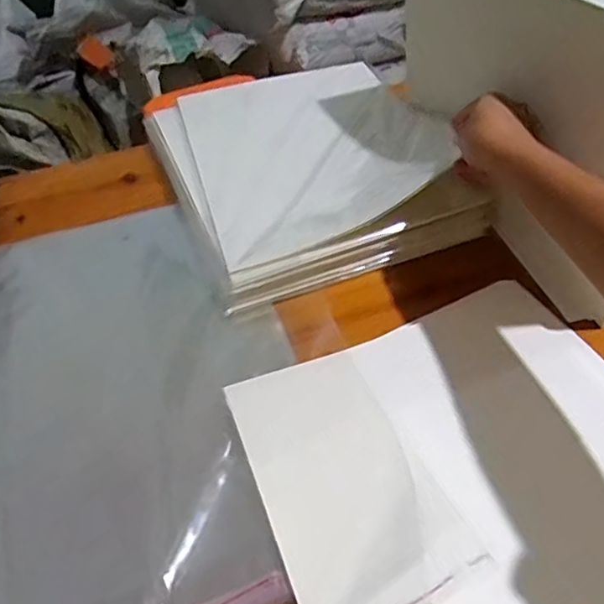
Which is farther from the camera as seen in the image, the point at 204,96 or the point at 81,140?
the point at 81,140

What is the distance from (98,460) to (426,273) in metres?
0.320

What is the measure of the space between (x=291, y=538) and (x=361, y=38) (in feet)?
5.439

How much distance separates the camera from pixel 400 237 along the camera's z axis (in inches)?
21.48

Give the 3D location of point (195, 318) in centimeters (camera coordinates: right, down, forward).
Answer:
(-9.7, 1.5, 54.3)

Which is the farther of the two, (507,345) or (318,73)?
(318,73)

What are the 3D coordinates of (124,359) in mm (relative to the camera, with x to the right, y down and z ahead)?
(-157, 51, 533)

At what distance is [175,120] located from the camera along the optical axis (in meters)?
0.767

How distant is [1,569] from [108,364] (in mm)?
176

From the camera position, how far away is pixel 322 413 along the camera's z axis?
17.84 inches

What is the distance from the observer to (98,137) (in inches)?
71.10

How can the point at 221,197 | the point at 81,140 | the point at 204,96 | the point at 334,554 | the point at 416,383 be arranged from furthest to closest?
the point at 81,140
the point at 204,96
the point at 221,197
the point at 416,383
the point at 334,554

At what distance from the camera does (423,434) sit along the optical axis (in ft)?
1.410

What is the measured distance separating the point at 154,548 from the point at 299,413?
13.6 centimetres

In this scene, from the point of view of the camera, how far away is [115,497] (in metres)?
0.445

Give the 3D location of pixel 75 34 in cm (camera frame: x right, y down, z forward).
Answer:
(-67.5, -79.9, 178.8)

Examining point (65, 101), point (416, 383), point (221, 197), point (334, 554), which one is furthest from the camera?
point (65, 101)

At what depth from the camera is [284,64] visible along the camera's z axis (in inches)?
65.75

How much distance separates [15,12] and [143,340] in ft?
5.967

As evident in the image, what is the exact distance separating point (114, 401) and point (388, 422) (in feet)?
0.761

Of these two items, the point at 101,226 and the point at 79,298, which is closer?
the point at 79,298

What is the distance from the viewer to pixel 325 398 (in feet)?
1.519

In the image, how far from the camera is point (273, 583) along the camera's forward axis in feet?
1.215
